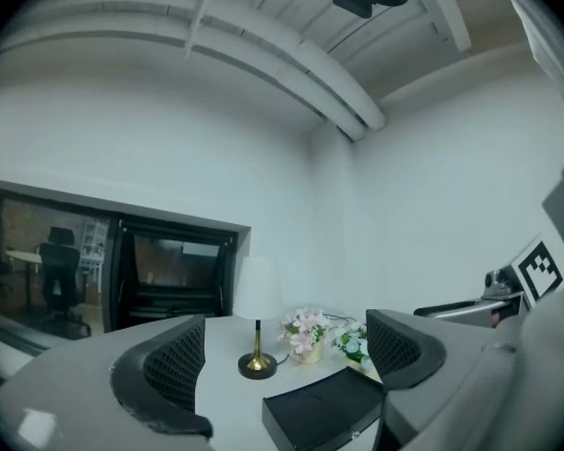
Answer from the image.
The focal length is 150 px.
| depth at the surface at x=314, y=323 (m) | 0.447 |
| line length the surface at x=261, y=247 to the surface at x=183, y=282 (m) | 0.940 |
| range the surface at x=262, y=345 to the surface at x=314, y=323 (m) | 0.275 |
| farther from camera (the surface at x=183, y=282 vs the surface at x=379, y=191) | surface at x=183, y=282 |
